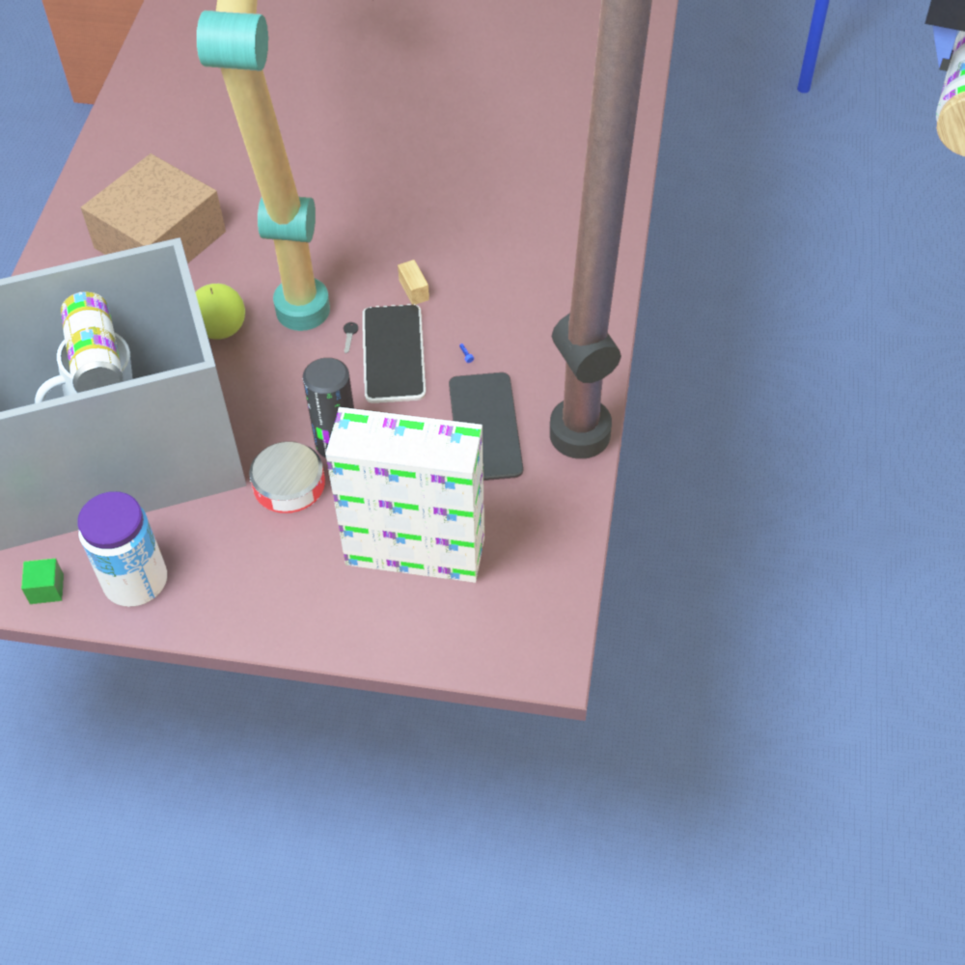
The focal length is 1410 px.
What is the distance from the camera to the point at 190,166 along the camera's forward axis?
198.7 cm

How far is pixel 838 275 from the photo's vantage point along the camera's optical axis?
8.980ft

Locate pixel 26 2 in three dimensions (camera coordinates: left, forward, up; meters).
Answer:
(1.062, 3.274, 1.118)

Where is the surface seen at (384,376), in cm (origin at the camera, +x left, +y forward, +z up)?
(12.2, 174.8, 13.1)

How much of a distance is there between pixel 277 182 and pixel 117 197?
14.05 inches

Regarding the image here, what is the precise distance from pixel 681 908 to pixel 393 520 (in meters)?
0.861

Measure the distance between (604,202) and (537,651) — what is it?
48.9cm

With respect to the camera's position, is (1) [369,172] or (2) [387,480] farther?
(1) [369,172]

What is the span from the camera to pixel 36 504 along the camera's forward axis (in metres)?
1.572

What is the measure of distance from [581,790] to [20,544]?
938 mm

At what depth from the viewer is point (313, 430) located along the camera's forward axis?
5.435ft

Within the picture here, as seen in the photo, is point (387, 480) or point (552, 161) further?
point (552, 161)

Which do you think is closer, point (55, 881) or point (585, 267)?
point (585, 267)

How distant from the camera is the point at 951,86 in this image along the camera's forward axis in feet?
4.870

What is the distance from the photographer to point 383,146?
200.6 cm

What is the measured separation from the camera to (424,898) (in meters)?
2.037

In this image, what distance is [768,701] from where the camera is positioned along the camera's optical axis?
221.1cm

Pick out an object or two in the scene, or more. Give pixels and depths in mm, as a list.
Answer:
- key [349, 333]: 1797 mm
